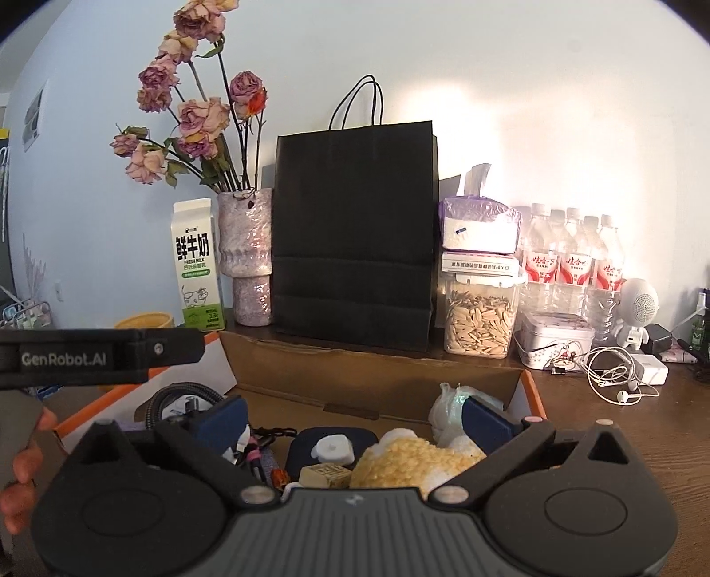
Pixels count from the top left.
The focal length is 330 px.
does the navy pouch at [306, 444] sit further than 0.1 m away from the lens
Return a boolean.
true
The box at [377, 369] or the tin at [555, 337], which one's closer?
Going with the box.
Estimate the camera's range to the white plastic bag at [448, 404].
About 0.250 m from the camera.
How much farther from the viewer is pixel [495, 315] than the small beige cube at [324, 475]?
Something like 0.241 m.
